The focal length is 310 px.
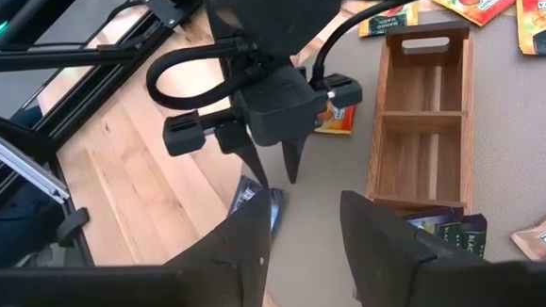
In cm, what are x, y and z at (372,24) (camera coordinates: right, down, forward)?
(12.2, -15.7, 36.7)

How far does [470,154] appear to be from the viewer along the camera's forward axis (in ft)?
0.761

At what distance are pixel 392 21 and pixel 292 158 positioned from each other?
8.29 inches

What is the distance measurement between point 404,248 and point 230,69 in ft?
0.658

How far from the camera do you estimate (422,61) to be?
12.11 inches

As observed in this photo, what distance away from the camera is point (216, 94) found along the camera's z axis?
225 millimetres

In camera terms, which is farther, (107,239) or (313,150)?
(107,239)

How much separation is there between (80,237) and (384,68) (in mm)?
457

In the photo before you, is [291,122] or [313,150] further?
[313,150]

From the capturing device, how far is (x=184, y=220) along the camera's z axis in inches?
14.97

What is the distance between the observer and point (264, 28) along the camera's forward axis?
0.556 feet

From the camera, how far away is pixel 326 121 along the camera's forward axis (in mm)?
343

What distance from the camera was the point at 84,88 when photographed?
0.544 meters

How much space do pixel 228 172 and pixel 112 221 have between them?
0.619 feet

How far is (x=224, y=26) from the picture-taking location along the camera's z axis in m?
0.228

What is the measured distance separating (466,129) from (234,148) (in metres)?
0.191

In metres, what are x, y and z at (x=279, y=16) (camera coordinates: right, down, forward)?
(0.004, -0.076, 0.167)

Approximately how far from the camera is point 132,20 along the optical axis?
58.8 centimetres

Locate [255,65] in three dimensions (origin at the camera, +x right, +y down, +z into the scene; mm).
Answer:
(-13, -64, 223)

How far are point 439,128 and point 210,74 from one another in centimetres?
31.7

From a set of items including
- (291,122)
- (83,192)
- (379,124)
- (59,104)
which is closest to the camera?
(291,122)

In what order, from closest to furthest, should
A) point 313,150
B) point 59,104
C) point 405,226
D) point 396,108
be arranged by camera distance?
point 405,226 → point 396,108 → point 313,150 → point 59,104

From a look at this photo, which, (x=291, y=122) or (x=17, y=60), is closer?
(x=291, y=122)
